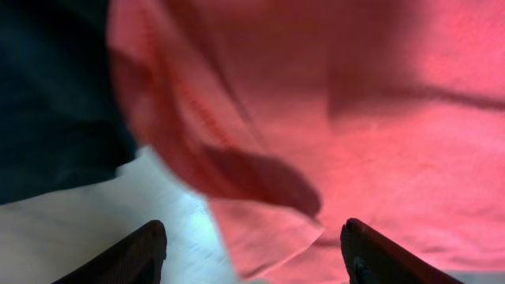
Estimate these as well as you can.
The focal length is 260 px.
Input: Which sits nearest the claw tips: the dark cloth at (x=67, y=143) or the red cloth at (x=314, y=106)?
Output: That's the red cloth.
